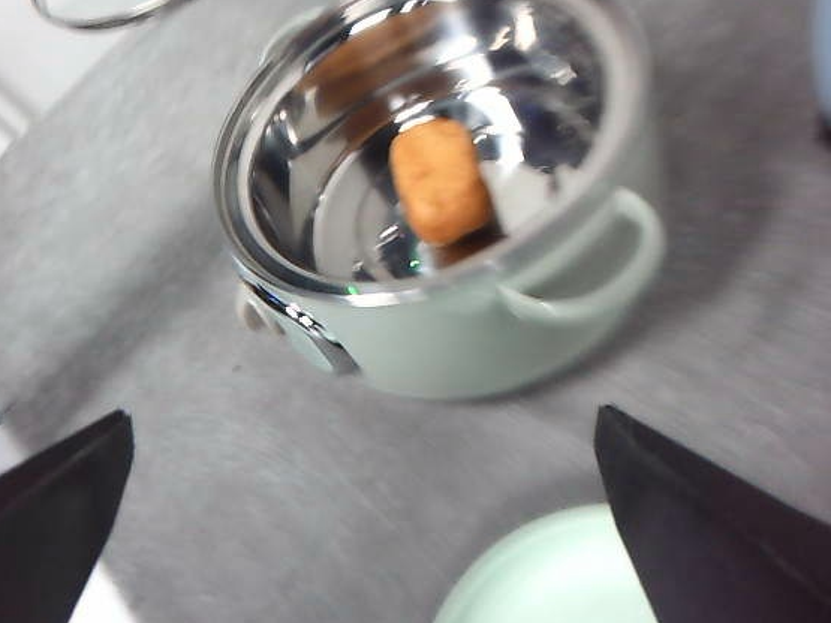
Would the orange-brown potato at (x=443, y=193) turn out narrow enough for fingers spreading to 10 cm?
yes
To get the green plate at (x=559, y=572) to the horizontal middle of the wrist-camera image, which way does it need to be moved sideways?
left
In this photo, which way must the green plate at (x=559, y=572) travel vertically to reach the orange-brown potato at (x=443, y=193): up or down?
up
